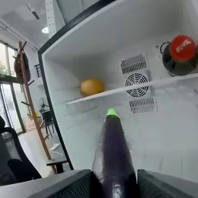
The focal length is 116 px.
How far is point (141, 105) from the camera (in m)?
0.405
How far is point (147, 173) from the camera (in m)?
0.097
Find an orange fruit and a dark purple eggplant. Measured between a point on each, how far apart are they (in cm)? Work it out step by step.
Orange fruit: pixel (92, 87), depth ≈ 35.8 cm
Dark purple eggplant: pixel (114, 162), depth ≈ 10.8 cm
Difference in the image plane ≈ 14.5 cm
Depth difference = 35.8 - 10.8 = 25.0 cm
Total distance = √(difference in the image plane² + depth difference²) = √(14.5² + 25.0²) = 28.9 cm
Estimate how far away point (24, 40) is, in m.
4.174
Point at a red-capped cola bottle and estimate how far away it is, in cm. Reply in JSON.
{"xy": [181, 55], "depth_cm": 11.7}
